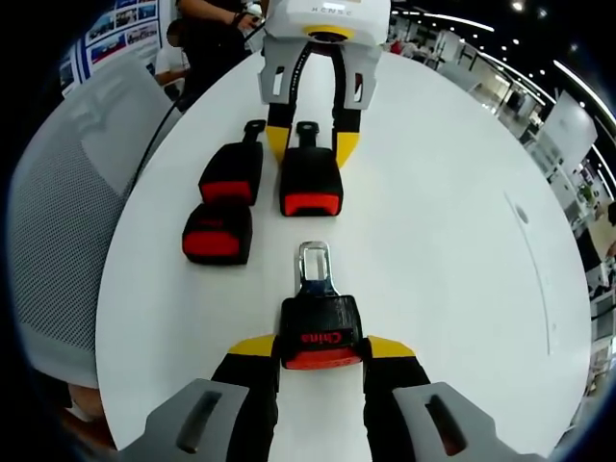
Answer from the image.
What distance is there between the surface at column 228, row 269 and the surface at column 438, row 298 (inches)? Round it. around 7 inches
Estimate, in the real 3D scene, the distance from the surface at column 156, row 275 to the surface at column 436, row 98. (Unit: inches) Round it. around 31 inches
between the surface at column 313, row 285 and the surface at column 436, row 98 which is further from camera the surface at column 436, row 98
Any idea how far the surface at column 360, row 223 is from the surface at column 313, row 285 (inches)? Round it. around 3 inches
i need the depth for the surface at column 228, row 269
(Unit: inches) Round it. around 6 inches
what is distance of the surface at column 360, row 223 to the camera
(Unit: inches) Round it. around 7 inches
